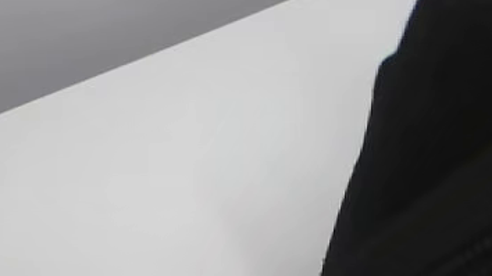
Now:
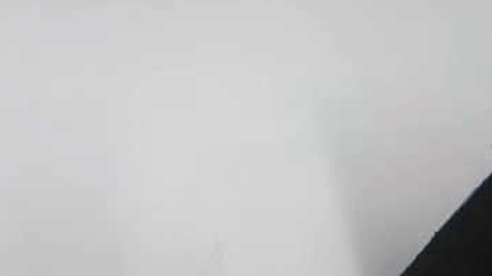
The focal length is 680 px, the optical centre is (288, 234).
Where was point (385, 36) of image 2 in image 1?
[230, 91]
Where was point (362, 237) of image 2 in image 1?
out of view
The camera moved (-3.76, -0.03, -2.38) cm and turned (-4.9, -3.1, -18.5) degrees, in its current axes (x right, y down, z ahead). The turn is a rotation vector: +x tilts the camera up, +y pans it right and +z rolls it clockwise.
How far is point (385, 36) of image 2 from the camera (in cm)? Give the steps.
Match in image 1: (230, 91)
Lens distortion: small
Without the rotation = (230, 91) rotated by (4.9, 3.1, 18.5) degrees = (324, 25)
Parallax in x = 324 − 385 = -61 px
Pixels from centre = 324 − 288 = 36 px
Depth = (focal length × move right − pixels from centre × move ahead) ÷ parallax = (680 × (-3.76) − 36 × (-2.38)) ÷ (-61) = (-2556.8 − (-85.68)) ÷ (-61) = -2471.12 ÷ (-61) = 40.5 cm
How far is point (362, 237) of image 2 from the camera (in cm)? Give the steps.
Match in image 1: out of view, so can't triangulate
Depth ≈ 31.5 cm
